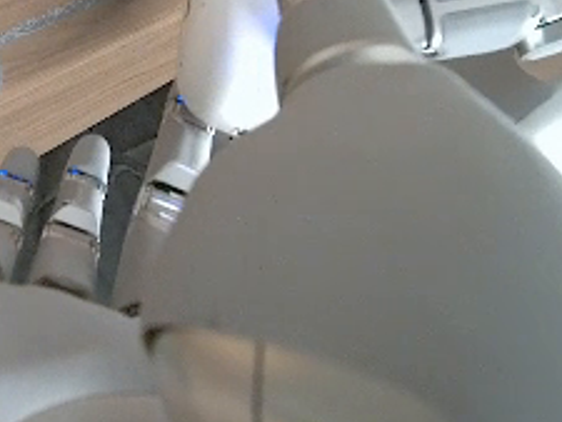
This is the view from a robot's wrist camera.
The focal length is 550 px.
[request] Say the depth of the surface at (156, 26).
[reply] 0.600 metres
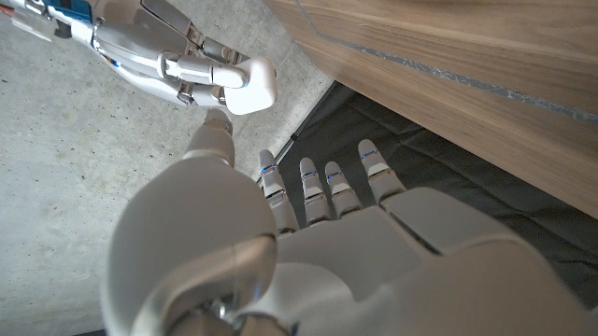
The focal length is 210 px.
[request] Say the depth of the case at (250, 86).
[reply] 0.202 metres
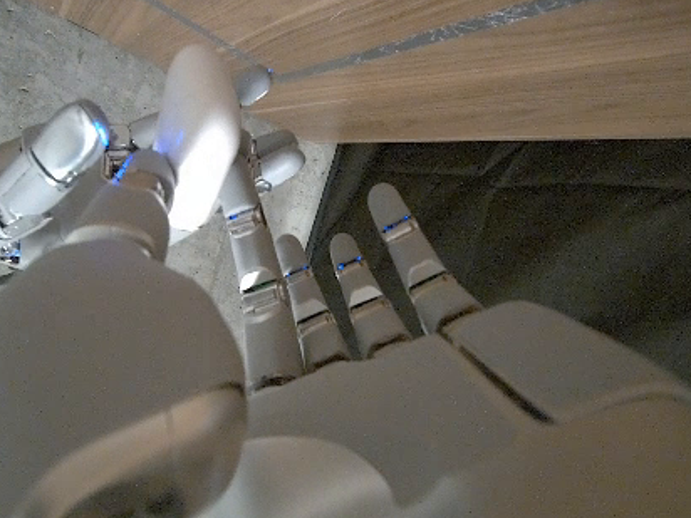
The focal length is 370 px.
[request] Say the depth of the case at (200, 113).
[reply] 0.115 metres
